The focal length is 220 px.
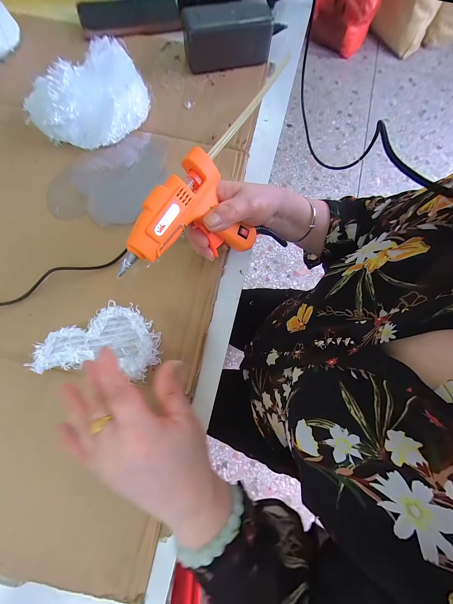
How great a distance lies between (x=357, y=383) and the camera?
181mm

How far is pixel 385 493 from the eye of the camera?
0.456 feet

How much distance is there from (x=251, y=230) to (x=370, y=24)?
216.4 centimetres

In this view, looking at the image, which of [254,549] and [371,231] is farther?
[371,231]

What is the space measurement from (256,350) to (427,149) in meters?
1.849

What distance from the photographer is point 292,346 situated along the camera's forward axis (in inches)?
11.26

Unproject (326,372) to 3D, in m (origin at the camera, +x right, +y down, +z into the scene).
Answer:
(0.094, 0.066, 0.206)

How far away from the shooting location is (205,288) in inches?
10.58

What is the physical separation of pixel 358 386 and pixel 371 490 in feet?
0.215

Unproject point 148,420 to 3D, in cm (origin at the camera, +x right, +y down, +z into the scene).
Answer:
(-6.0, 9.0, 16.7)

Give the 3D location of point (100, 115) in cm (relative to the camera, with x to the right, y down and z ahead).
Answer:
(-16.8, -24.9, 29.2)

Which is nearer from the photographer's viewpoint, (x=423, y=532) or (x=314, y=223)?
(x=423, y=532)

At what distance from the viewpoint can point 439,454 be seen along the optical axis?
0.410ft

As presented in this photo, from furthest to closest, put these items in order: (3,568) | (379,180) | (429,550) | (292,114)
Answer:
1. (292,114)
2. (379,180)
3. (3,568)
4. (429,550)

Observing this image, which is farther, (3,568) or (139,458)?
(3,568)

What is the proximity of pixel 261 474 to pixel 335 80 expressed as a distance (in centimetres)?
220.8

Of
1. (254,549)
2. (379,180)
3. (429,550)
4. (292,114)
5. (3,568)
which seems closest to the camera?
(429,550)

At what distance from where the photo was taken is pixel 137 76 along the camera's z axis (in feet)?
1.040

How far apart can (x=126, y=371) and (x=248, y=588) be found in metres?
0.209

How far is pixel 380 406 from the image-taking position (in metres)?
0.160

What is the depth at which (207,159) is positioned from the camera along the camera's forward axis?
0.204 meters

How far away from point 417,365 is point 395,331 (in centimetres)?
2.7

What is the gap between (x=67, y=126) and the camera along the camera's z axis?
11.46 inches
